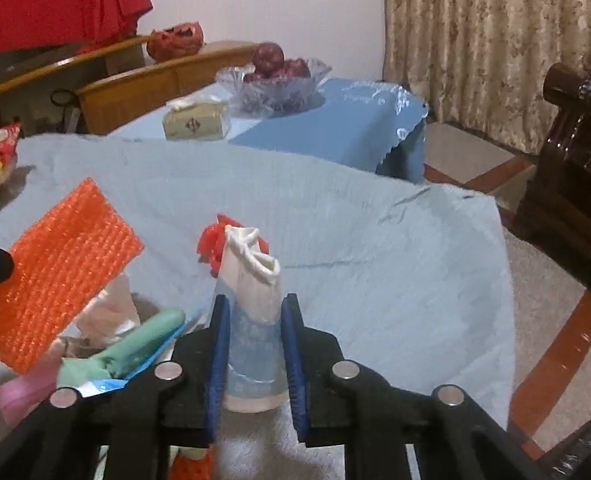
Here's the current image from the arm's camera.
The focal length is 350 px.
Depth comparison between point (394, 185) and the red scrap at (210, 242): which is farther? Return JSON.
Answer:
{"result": "point (394, 185)"}
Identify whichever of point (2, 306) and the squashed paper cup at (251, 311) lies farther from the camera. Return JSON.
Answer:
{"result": "point (2, 306)"}
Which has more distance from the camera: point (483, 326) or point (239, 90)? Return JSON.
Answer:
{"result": "point (239, 90)"}
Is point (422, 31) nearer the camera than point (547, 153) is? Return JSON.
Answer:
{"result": false}
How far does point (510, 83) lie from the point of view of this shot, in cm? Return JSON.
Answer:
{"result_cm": 158}
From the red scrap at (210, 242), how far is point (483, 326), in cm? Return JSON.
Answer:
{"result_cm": 25}
